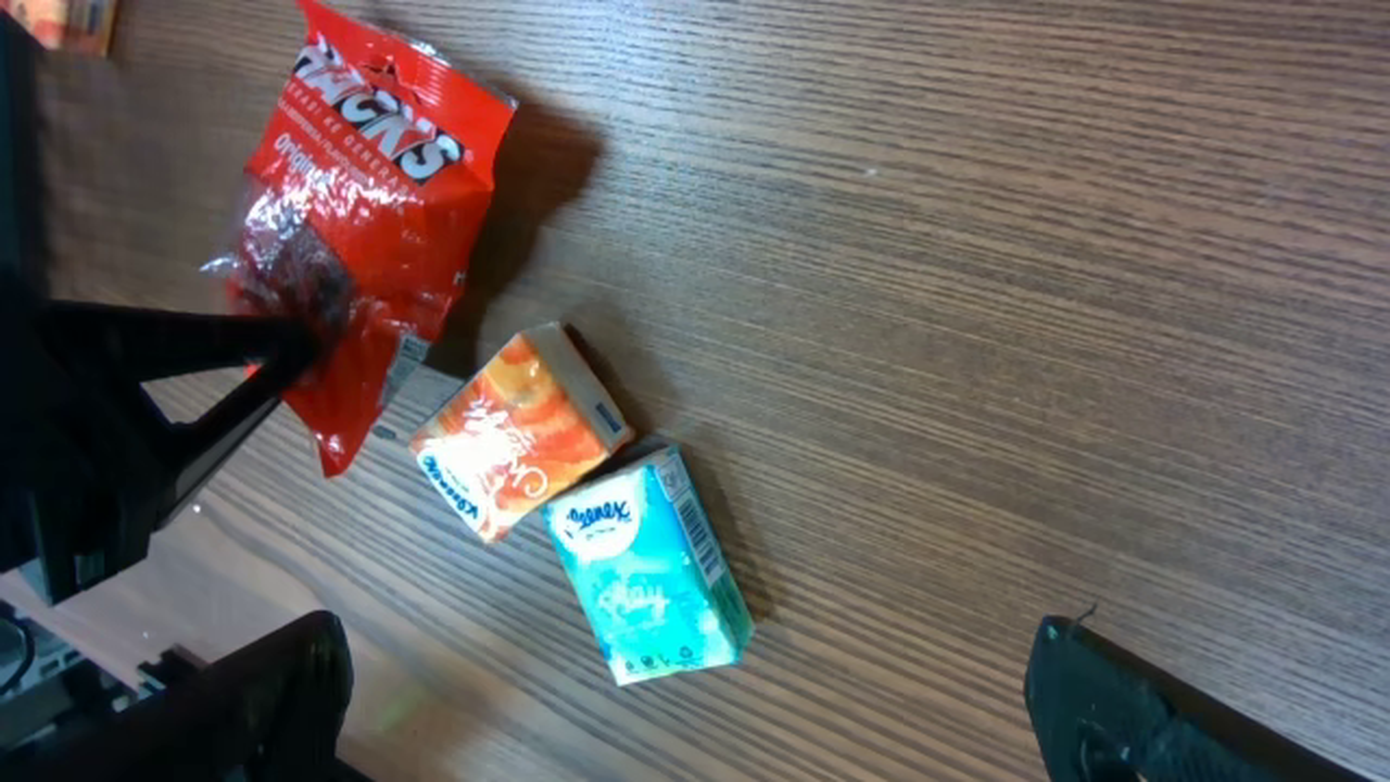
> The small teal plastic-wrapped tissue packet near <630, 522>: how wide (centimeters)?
I'd say 5 cm.
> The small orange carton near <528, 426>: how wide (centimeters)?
I'd say 5 cm.
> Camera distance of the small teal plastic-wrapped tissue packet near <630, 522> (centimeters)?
Maybe 24 cm.
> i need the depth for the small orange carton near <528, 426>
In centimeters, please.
Its depth is about 24 cm.
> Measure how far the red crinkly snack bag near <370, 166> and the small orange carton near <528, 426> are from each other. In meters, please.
approx 0.10 m
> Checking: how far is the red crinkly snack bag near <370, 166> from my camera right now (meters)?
It's about 0.23 m away.
